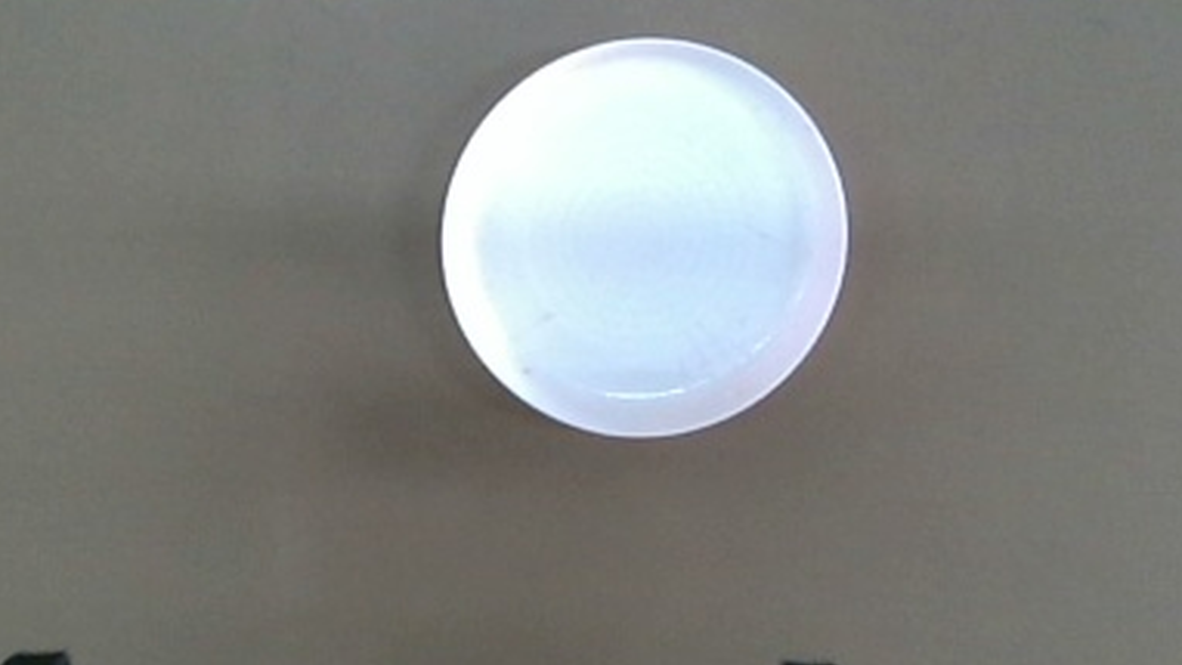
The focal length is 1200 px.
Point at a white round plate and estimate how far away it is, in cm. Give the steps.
Pixel: (648, 233)
Endpoints: (444, 238), (846, 238)
Size in the image = 846 - 444 = 402 px
True size ~ 18.5 cm
Distance = focal length * true size / size in the image = 1200 * 18.5 / 402 = 55.2 cm
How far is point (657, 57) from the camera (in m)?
0.537
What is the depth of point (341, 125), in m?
0.552
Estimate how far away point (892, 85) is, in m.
0.551
